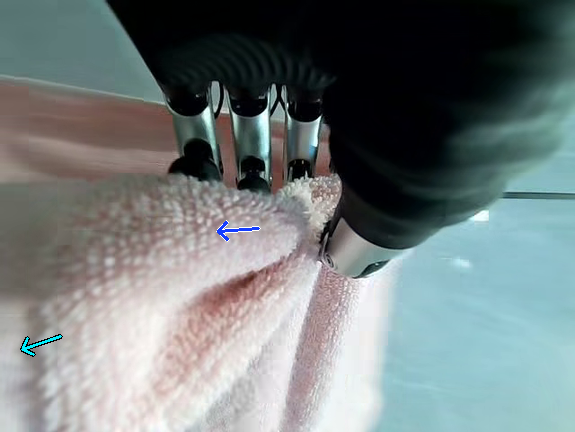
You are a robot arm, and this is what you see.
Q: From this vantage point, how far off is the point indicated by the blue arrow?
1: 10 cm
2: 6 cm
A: 1
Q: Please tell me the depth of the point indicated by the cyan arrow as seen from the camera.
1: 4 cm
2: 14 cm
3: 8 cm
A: 3
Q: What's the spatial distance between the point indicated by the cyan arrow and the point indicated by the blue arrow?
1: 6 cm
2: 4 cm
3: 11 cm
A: 1
